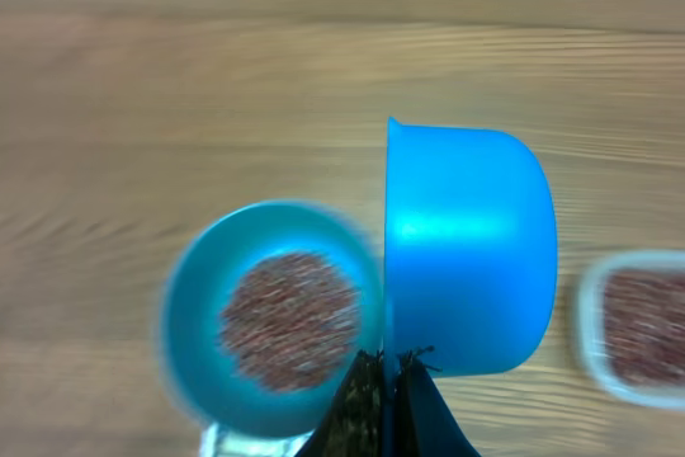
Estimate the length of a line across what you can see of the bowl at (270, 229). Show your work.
Real size ≈ 16.6 cm
Edges: (191, 410), (345, 221)
Size in the image = sqrt((345 - 191)^2 + (410 - 221)^2) = 244 px
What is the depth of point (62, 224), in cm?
40.9
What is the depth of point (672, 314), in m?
0.357
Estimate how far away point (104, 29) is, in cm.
46.8
